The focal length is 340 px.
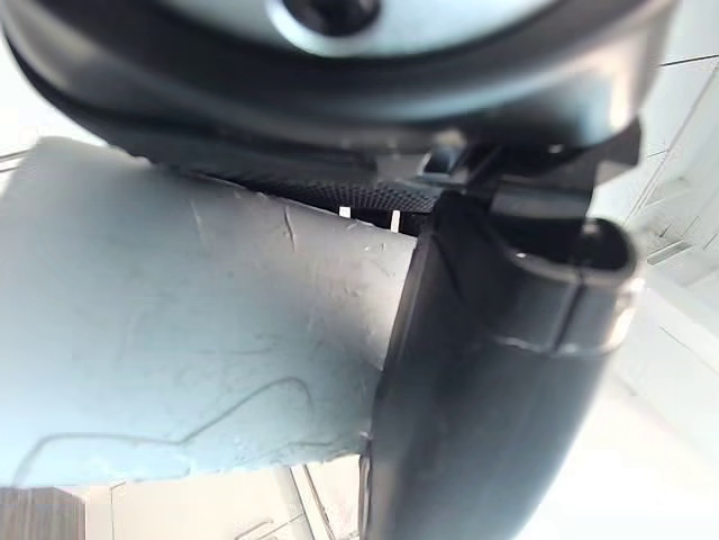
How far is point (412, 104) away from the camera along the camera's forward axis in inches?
1.76

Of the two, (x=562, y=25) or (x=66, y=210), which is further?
(x=66, y=210)

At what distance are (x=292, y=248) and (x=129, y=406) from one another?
44 millimetres

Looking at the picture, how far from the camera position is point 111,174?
6.9 cm

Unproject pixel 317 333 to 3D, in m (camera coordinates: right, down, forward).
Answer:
(-0.013, 0.012, 0.078)

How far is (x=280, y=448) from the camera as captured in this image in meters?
0.072

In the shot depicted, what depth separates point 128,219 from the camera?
0.225 ft

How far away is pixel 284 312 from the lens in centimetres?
7.6

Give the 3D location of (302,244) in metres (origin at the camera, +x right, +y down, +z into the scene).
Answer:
(-0.017, -0.009, 0.080)

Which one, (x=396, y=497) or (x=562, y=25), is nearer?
(x=562, y=25)

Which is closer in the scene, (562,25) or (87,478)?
(562,25)

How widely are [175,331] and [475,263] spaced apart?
5.9cm

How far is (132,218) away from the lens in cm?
6.9

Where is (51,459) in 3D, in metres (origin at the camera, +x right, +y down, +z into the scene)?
(-0.059, 0.032, 0.060)

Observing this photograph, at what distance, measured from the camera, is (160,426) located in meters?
0.065

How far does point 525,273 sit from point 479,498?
4.3cm

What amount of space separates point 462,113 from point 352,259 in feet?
0.149

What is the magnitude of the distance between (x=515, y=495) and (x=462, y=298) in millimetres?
39

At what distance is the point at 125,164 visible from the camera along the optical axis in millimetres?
71

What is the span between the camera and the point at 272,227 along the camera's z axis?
78 mm

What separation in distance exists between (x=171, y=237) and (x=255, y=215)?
18mm
